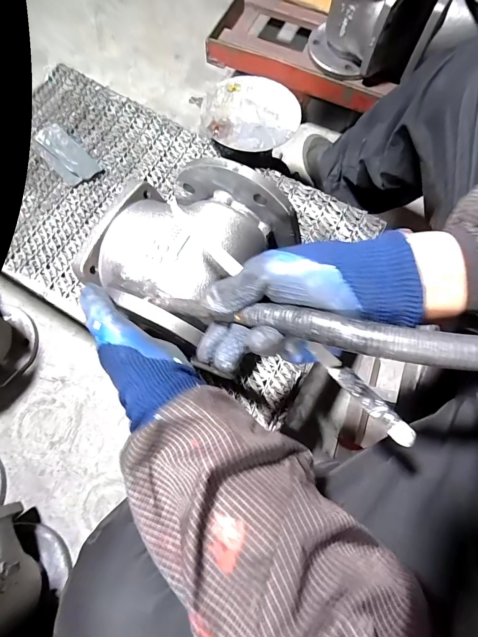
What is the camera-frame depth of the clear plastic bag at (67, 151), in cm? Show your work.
Edge pixels: (39, 130), (89, 180)
Actual span parallel to the image plane ≈ 12.1 cm
Span in pixels = √((89 − 39)² + (180 − 130)²) = 71 px
Focal length ≈ 330 px
Depth = focal length × actual span / span in pixels = 330 × 12.1 / 71 = 56.2 cm
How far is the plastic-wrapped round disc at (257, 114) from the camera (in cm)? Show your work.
Edge pixels: (200, 114), (301, 114)
Actual span parallel to the image plane ≈ 17.2 cm
Span in pixels = 301 − 200 = 101 px
Depth = focal length × actual span / span in pixels = 330 × 17.2 / 101 = 56.2 cm
